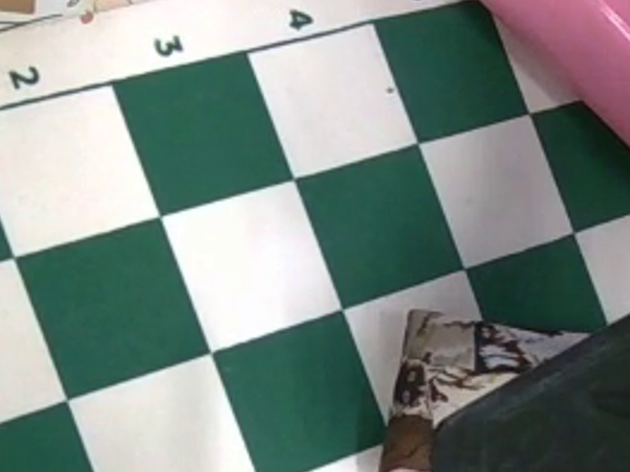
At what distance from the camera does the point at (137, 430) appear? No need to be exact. about 26 cm
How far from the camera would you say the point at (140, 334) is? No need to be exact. about 26 cm
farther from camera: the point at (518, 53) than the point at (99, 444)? yes
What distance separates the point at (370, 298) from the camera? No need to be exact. about 28 cm
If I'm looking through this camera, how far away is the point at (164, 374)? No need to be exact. about 26 cm
